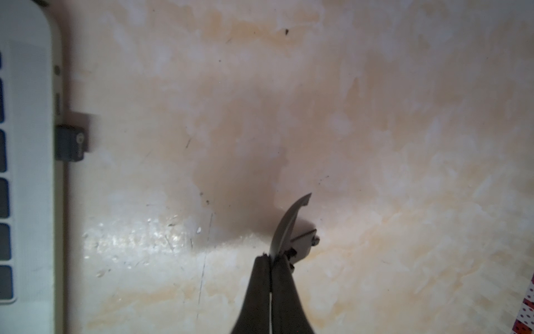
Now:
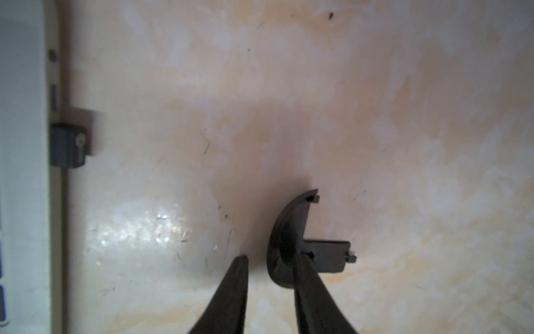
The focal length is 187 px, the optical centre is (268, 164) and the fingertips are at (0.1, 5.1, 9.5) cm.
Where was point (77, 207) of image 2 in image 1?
[76, 197]
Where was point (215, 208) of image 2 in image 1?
[198, 195]
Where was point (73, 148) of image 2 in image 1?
[74, 144]
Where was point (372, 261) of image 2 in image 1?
[340, 239]
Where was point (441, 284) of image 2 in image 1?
[404, 258]
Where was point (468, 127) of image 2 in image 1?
[411, 119]
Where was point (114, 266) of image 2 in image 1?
[109, 249]
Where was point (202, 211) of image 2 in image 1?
[186, 198]
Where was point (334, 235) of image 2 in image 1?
[302, 216]
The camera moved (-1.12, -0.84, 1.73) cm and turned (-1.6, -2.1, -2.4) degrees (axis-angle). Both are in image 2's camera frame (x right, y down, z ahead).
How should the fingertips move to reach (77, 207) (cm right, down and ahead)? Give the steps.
Match in image 1: (76, 197)
Lens distortion: small
With the camera's turn undone = (76, 197) rotated by (1.6, 2.1, 2.4) degrees = (89, 183)
Shift in y = 183 - 207 = -24 px
Pixels from centre = 183 - 164 = 19 px
Depth = (focal length · move down - pixels from centre · move ahead) / shift = (187 · (-0.84) - 19 · 1.73) / (-24) = (-157.08 - 32.87) / (-24) = -189.95 / (-24) = 7.9 cm
Right of the camera = (x - centre x) · depth / focal length = (77 - 268) · 7.9 / 187 = -8.1 cm
Down from the camera = (y - centre y) · depth / focal length = (207 - 164) · 7.9 / 187 = 1.8 cm
Offset = (right, down, depth) - fingertips = (-8.1, 1.8, 7.9) - (0.1, 5.1, 9.5) = (-8.2, -3.3, -1.6) cm
Between the fingers? no
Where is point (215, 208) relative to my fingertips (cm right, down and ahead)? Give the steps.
Match in image 1: (198, 195)
Lens distortion: small
With the camera's turn undone = (198, 195) rotated by (1.6, 2.1, 2.4) degrees = (205, 187)
Shift in y = 187 - 208 = -21 px
Pixels from centre = 187 - 164 = 23 px
Depth = (focal length · move down - pixels from centre · move ahead) / shift = (187 · (-0.84) - 23 · 1.73) / (-21) = (-157.08 - 39.79) / (-21) = -196.87 / (-21) = 9.4 cm
Right of the camera = (x - centre x) · depth / focal length = (215 - 268) · 9.4 / 187 = -2.7 cm
Down from the camera = (y - centre y) · depth / focal length = (208 - 164) · 9.4 / 187 = 2.2 cm
Offset = (right, down, depth) - fingertips = (-2.7, 2.2, 9.4) - (0.1, 5.1, 9.5) = (-2.8, -2.9, -0.1) cm
Between the fingers? no
